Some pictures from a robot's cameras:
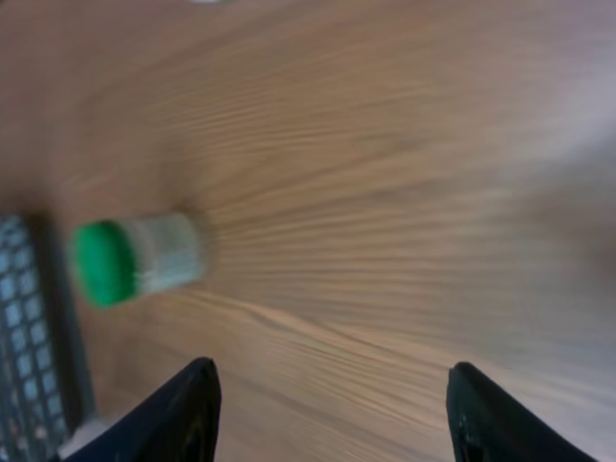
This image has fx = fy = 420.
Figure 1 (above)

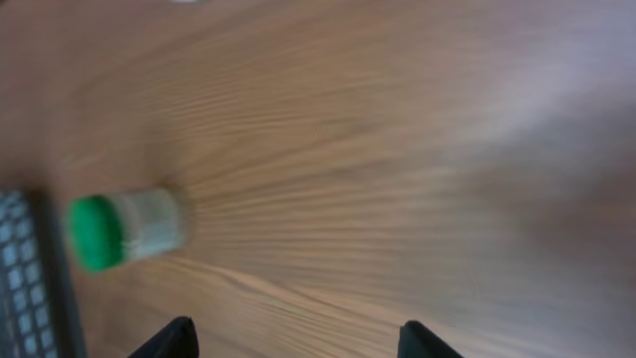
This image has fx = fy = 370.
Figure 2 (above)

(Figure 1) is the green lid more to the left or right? left
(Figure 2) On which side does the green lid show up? left
